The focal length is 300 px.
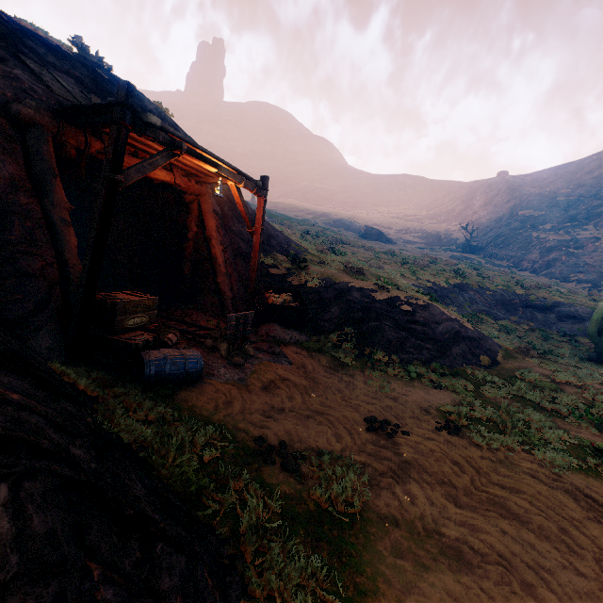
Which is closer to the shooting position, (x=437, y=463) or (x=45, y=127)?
(x=437, y=463)

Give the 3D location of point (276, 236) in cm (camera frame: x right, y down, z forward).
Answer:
(-128, -331, 1548)

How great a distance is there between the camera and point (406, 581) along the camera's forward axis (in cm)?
286

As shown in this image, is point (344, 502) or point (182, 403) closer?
point (344, 502)

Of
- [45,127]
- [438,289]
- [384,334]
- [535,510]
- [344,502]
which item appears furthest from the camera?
[438,289]

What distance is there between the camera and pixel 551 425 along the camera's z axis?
23.1 ft

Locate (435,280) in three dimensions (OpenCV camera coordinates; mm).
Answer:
(9915, -1566, 22266)

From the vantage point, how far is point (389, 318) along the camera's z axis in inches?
425

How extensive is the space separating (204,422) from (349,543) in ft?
8.48

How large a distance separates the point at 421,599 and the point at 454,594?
0.36 metres

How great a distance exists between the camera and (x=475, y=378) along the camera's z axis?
9.88m

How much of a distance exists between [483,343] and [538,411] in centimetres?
432

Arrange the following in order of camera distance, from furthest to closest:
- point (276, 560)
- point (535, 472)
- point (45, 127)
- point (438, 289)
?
1. point (438, 289)
2. point (45, 127)
3. point (535, 472)
4. point (276, 560)

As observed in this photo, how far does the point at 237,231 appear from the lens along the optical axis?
40.8 ft

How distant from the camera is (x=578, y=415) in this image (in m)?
7.91

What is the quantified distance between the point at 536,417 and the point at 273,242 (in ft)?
38.2

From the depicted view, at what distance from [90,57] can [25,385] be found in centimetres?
1344

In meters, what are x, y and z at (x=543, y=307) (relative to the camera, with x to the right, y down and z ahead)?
(17.75, 0.45, 22.14)

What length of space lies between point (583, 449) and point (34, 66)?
1449cm

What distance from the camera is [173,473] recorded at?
3.07 meters

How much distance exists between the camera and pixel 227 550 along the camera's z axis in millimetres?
2725

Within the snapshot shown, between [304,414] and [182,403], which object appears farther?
[304,414]

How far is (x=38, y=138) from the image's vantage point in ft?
19.0
